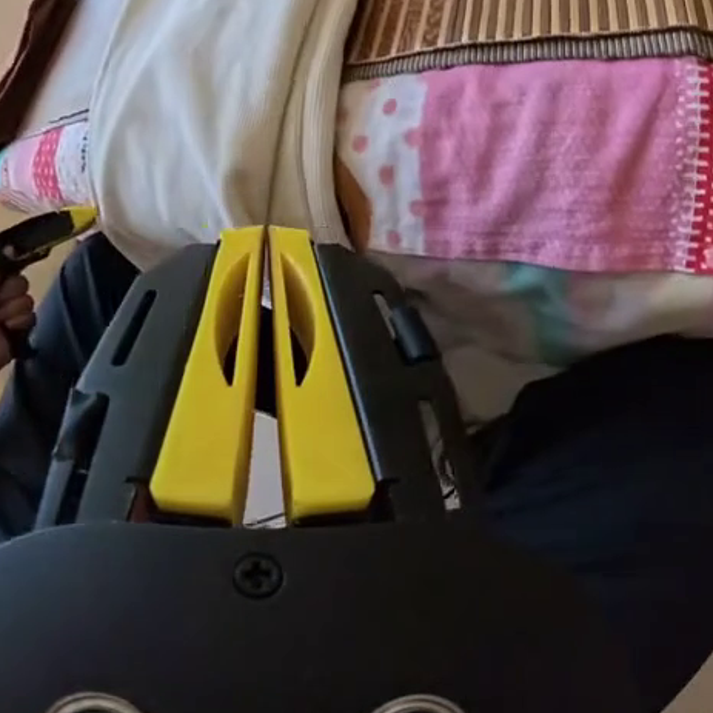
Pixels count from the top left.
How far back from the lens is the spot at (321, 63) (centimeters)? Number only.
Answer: 23.6
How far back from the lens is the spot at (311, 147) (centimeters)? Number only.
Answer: 24.5
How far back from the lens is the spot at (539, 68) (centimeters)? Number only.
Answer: 18.4
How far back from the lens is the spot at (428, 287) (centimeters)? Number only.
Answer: 29.0
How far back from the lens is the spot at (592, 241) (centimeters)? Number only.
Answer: 19.8
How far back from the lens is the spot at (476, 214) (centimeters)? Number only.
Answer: 22.8
